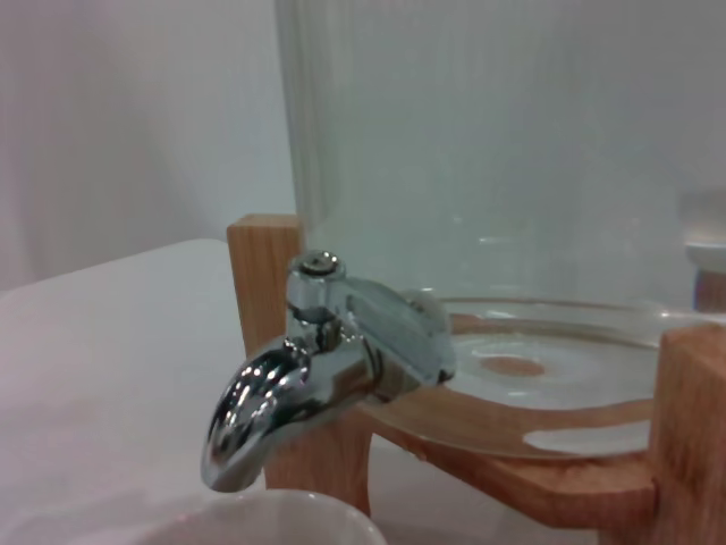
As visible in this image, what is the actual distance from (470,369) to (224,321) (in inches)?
13.05

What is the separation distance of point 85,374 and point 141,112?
1.096 feet

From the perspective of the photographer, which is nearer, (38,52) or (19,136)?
(38,52)

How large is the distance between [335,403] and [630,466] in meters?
0.080

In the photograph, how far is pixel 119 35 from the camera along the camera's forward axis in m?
0.678

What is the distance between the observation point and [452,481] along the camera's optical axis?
346 mm

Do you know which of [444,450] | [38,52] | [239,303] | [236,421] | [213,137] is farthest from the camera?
[38,52]

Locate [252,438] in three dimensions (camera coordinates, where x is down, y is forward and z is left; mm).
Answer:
(40, 169, 29)

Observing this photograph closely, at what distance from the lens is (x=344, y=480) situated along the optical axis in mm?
299

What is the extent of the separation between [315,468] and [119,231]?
583 mm

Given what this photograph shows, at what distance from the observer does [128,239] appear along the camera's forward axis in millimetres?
796

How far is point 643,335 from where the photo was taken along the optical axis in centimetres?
24.4

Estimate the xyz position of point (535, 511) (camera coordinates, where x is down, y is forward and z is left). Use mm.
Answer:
(62, 183, -44)

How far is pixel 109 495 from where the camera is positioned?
347mm

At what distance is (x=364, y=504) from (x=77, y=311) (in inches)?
13.91

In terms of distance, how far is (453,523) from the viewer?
12.56 inches

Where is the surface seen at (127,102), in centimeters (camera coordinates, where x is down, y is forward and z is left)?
(-17.5, 70.8, 24.8)

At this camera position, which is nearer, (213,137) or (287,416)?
(287,416)

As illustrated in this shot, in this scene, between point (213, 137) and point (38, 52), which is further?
point (38, 52)

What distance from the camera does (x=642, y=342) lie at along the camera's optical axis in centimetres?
24.0

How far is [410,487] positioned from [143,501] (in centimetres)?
13.2

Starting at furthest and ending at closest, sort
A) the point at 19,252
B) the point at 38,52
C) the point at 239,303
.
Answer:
the point at 19,252, the point at 38,52, the point at 239,303

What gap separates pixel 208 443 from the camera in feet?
0.574
